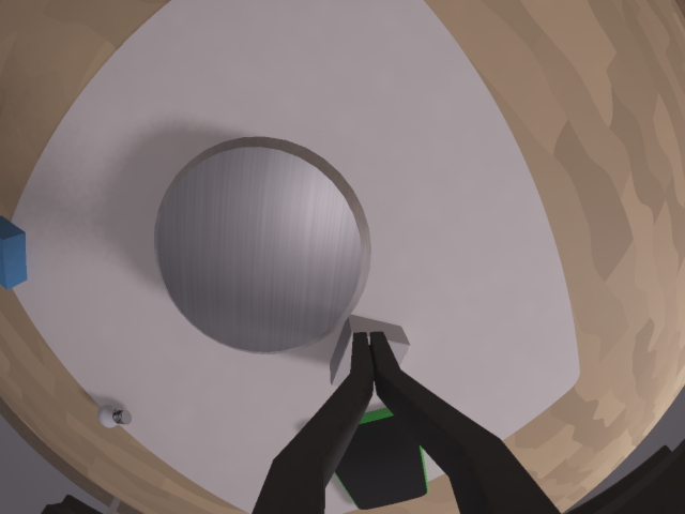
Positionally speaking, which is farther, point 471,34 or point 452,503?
point 452,503

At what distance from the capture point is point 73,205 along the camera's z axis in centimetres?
11.6

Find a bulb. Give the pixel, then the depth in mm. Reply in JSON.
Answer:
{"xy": [112, 416], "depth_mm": 145}

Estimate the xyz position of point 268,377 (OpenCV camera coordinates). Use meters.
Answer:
(-0.043, 0.069, 0.153)

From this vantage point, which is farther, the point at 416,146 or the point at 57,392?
the point at 57,392

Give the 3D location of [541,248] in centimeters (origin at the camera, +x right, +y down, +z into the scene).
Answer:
(11.7, -0.5, 14.2)

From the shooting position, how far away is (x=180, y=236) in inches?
3.65

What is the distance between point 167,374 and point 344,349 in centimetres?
11.8

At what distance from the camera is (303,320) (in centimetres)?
10.5

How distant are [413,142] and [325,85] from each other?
4.8 cm

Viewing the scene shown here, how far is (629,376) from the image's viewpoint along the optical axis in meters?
0.20

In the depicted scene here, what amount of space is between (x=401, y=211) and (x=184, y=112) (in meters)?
0.11

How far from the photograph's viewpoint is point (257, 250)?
0.315 feet

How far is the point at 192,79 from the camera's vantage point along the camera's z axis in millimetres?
106

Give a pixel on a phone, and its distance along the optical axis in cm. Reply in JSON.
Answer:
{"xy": [382, 463], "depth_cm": 17.3}

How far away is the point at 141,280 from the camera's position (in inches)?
5.18

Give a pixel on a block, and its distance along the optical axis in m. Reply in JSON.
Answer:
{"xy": [345, 345], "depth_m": 0.130}

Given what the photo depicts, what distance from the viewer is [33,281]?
0.411ft

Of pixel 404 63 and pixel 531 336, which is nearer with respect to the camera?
pixel 404 63

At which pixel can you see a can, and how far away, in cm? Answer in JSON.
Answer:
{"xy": [262, 245], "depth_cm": 9.6}

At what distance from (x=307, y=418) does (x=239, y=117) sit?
0.17m
